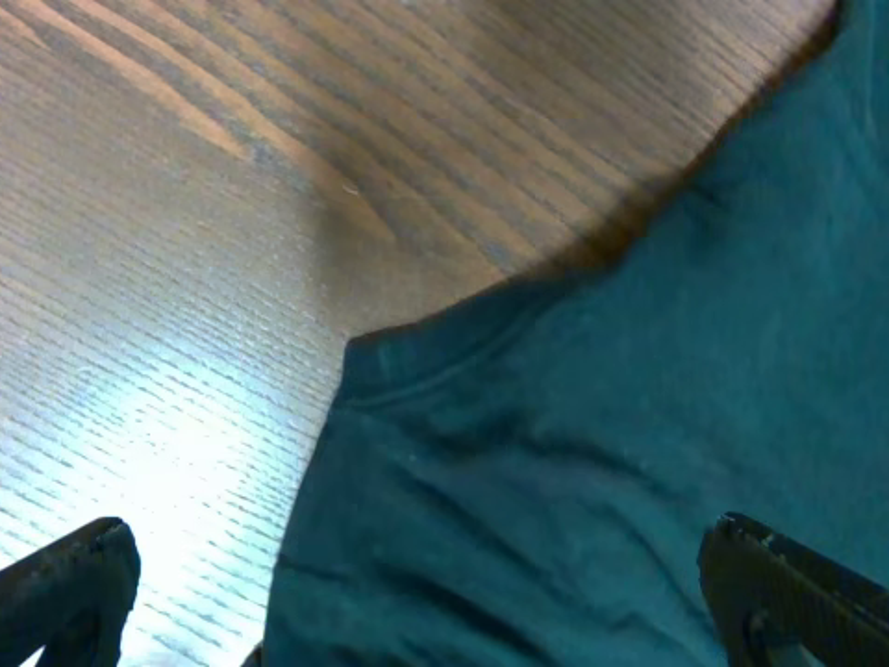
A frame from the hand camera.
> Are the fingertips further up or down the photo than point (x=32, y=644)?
Up.
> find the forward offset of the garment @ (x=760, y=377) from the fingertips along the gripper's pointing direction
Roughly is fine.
15 cm.
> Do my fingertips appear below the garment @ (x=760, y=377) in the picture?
Yes.
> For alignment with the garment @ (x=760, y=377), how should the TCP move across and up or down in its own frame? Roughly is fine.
Right: 14 cm, then down: 6 cm.
